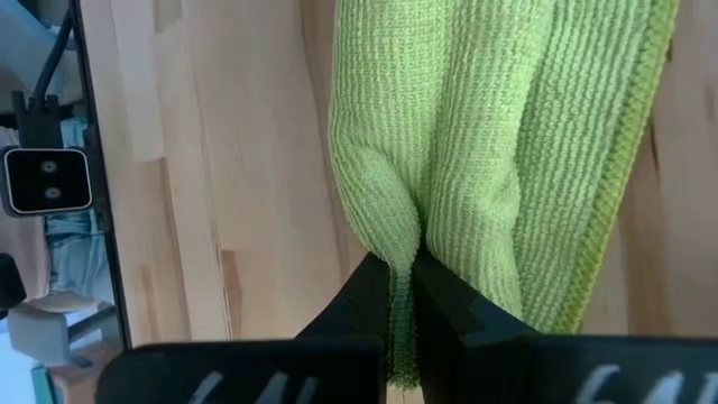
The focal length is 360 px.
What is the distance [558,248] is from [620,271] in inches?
0.58

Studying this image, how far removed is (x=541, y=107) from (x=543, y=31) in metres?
0.018

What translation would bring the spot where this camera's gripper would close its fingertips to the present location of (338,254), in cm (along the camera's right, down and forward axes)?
(-2.0, 0.1, 3.3)

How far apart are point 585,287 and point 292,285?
11.1 centimetres

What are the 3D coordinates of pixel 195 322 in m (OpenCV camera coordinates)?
(-0.098, 0.070, 0.214)

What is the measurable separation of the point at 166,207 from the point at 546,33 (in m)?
0.214

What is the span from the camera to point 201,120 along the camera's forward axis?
188 millimetres

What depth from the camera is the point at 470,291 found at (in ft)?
0.251

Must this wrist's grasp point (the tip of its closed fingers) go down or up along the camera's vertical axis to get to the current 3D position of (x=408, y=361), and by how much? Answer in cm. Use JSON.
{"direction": "down", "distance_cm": 1.9}

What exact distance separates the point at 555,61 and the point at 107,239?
0.320 metres

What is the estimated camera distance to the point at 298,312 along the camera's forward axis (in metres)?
0.159

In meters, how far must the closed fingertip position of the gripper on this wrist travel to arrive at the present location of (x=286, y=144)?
0.075

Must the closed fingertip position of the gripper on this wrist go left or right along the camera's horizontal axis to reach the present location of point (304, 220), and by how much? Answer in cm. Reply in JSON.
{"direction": "left", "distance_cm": 3.4}

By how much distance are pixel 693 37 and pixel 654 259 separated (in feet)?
0.162

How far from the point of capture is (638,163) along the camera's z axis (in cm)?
8.6

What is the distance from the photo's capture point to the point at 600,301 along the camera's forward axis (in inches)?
3.67

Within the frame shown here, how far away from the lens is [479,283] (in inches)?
3.61

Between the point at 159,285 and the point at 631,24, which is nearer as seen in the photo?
the point at 631,24

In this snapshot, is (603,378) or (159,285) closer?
(603,378)

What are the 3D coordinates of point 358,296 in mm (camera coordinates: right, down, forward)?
(-1, 19, 74)

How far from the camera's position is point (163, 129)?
213 millimetres

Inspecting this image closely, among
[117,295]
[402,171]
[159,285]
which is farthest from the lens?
[117,295]

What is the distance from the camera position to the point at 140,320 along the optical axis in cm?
26.0

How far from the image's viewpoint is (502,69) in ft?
0.303

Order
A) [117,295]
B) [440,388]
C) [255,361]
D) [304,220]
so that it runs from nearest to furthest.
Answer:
[255,361]
[440,388]
[304,220]
[117,295]

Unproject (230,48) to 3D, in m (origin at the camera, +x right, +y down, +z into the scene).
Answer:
(-0.061, -0.072, 0.168)

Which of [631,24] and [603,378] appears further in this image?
[631,24]
